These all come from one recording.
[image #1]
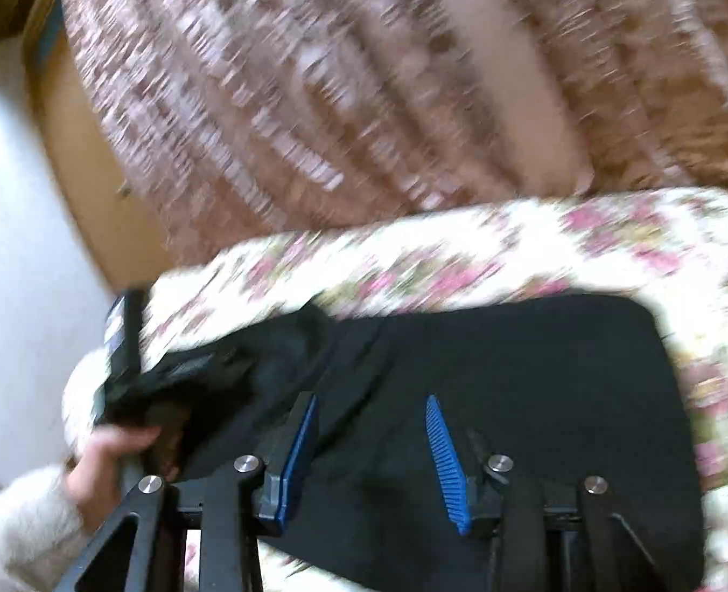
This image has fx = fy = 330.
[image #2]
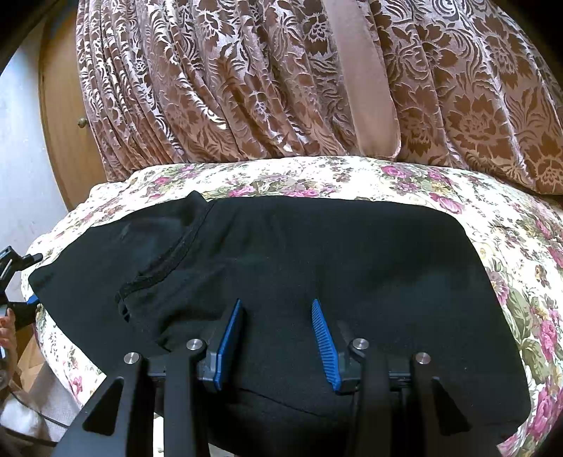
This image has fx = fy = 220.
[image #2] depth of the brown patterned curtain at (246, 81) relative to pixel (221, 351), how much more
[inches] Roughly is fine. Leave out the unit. 14
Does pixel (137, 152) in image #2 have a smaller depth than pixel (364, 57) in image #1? no
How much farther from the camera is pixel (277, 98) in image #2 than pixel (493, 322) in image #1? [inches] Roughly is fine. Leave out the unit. 7
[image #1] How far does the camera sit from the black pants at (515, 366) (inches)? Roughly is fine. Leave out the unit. 9
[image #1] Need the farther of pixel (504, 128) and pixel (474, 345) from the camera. pixel (504, 128)
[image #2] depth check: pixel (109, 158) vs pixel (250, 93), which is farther pixel (109, 158)
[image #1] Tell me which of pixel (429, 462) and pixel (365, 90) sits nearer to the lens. pixel (429, 462)
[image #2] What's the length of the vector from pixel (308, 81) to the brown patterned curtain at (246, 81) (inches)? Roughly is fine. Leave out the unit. 6
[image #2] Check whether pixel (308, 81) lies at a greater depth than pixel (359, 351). yes
